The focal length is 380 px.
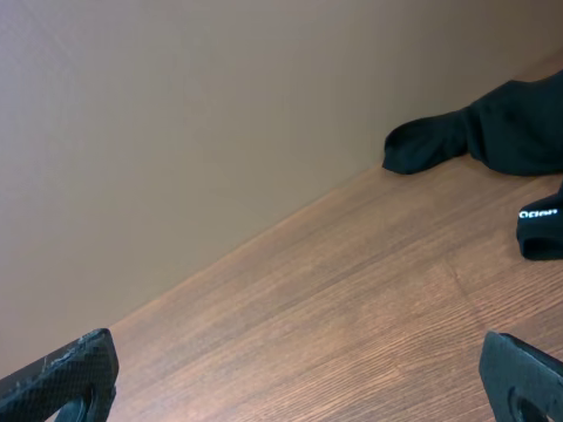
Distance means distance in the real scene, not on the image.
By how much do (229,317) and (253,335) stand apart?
0.076 meters

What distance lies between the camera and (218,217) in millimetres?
643

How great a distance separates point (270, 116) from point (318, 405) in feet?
1.305

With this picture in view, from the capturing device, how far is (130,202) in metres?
0.624

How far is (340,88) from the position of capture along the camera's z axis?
0.553 meters

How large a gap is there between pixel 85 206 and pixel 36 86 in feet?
0.613

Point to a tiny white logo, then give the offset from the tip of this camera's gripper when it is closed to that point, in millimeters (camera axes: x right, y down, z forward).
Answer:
[537, 213], offset (207, -32, 206)

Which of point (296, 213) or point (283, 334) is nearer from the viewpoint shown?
point (283, 334)

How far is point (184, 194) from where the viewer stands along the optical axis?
2.038ft

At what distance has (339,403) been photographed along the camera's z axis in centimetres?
30.2

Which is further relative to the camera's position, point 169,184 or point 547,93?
point 169,184

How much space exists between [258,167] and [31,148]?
1.089 feet

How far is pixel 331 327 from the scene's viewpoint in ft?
1.237

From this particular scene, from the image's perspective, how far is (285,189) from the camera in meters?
0.625

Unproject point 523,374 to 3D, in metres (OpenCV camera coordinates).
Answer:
(0.050, 0.034, 0.075)

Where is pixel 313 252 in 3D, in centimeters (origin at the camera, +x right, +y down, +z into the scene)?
(4.4, 5.6, 50.9)

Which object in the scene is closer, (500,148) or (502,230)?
(502,230)

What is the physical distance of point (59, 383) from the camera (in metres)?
0.075
